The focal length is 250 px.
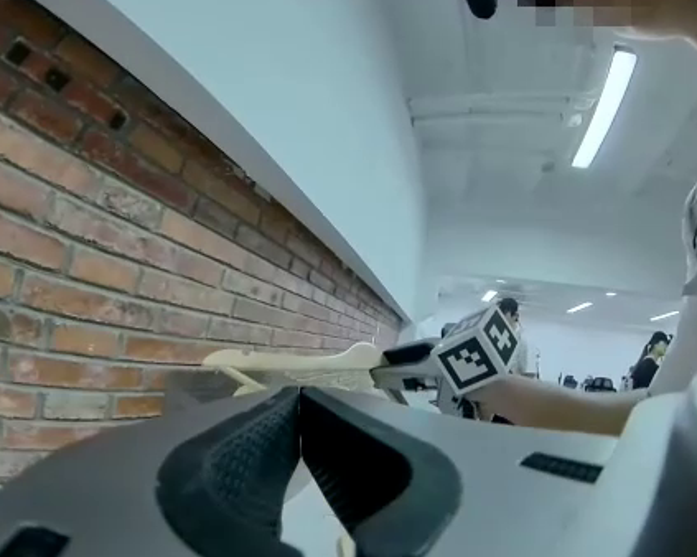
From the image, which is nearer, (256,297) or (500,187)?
(256,297)

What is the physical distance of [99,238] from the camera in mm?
257

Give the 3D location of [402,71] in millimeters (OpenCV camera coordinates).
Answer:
(466, -1499, 1526)

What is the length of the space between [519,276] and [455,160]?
1.471 m

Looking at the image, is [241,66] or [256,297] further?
[256,297]

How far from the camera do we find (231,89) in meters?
0.299

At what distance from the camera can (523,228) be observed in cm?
275.4

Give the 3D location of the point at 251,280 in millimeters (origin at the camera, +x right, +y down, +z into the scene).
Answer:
(-246, 8, 599)

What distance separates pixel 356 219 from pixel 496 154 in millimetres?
2302

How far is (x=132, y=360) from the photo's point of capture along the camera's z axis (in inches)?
12.75

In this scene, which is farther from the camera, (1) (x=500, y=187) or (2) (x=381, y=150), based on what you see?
(1) (x=500, y=187)

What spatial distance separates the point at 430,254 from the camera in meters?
3.102

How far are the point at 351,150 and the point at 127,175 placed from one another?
64.5 centimetres

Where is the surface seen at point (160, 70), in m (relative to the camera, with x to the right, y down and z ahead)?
(-0.244, -0.293, 0.215)

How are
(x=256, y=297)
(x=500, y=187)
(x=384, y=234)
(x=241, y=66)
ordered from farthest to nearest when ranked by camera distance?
(x=500, y=187), (x=384, y=234), (x=256, y=297), (x=241, y=66)

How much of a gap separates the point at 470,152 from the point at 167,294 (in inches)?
111.81

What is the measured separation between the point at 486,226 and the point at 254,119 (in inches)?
124.91

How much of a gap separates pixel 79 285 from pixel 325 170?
1.910 feet

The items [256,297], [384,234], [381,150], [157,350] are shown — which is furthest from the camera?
[384,234]

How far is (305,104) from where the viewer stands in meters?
0.489

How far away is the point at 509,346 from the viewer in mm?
278

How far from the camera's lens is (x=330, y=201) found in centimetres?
65.3

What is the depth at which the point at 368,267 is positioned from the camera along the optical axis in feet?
3.461
